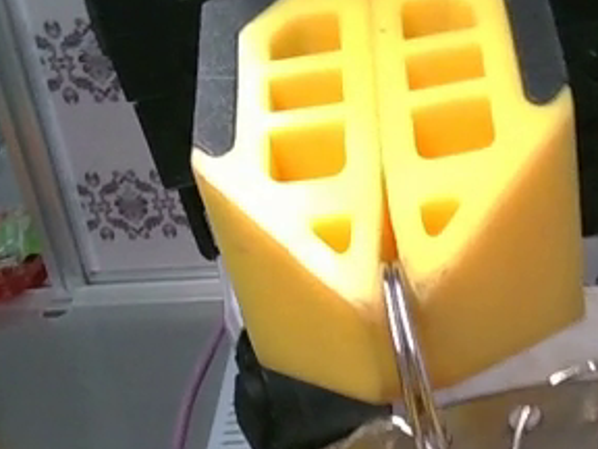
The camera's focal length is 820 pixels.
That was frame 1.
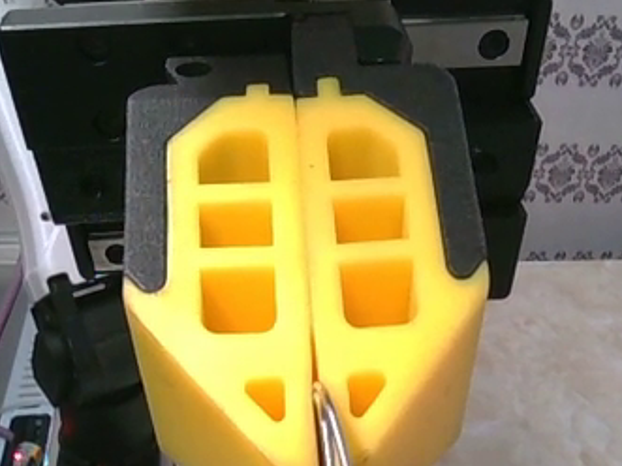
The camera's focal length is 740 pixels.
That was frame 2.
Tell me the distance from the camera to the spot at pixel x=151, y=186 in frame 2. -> ~0.111 m
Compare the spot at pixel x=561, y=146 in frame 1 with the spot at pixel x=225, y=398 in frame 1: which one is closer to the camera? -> the spot at pixel x=561, y=146 in frame 1
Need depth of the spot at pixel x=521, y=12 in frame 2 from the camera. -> ~0.150 m
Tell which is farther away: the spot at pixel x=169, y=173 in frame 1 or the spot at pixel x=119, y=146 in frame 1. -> the spot at pixel x=119, y=146 in frame 1
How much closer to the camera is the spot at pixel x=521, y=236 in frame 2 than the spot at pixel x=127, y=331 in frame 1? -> 0.554 m
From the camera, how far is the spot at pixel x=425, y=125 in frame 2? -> ~0.118 m
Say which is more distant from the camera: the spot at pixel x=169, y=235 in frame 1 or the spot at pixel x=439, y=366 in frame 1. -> the spot at pixel x=169, y=235 in frame 1
